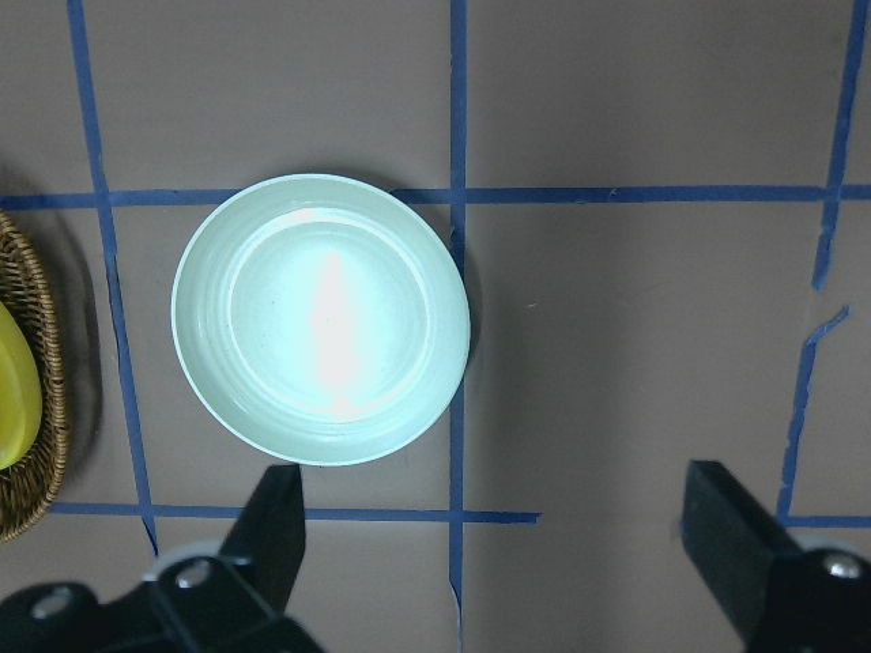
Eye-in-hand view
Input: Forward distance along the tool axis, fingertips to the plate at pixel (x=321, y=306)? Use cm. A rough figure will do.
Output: 27 centimeters
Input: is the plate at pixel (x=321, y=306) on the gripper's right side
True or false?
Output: false
